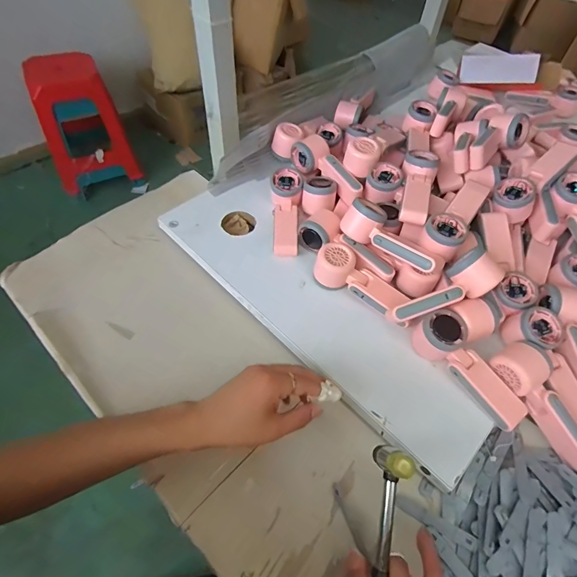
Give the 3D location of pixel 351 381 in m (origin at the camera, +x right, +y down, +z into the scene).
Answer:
(0.093, 0.139, 0.549)

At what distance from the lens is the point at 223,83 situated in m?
0.575

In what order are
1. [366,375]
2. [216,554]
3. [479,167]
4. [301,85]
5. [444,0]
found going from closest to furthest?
[216,554] → [366,375] → [479,167] → [301,85] → [444,0]

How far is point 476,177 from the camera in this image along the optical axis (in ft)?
2.026

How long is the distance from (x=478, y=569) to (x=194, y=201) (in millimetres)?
655

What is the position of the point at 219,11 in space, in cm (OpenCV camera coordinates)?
(-9.4, -37.7, 50.1)

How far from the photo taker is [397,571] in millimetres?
352

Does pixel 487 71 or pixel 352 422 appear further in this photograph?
pixel 487 71

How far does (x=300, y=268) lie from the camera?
589mm

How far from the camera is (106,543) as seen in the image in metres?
1.024

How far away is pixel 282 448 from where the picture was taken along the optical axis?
1.557 ft

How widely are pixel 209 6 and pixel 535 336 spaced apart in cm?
61.7

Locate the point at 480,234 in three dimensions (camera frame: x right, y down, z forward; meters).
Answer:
(0.296, -0.083, 0.568)

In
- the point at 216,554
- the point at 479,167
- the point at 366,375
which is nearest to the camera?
the point at 216,554

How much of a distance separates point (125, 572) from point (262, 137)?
1.184 m

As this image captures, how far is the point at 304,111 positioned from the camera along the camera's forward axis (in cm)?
75.8

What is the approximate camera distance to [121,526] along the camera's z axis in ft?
3.412

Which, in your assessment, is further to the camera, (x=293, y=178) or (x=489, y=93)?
(x=489, y=93)

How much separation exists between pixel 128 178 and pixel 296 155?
129.6cm

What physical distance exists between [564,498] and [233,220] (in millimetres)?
604

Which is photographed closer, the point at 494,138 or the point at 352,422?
the point at 352,422

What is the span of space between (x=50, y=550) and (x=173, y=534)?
0.327m

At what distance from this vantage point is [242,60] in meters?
1.881
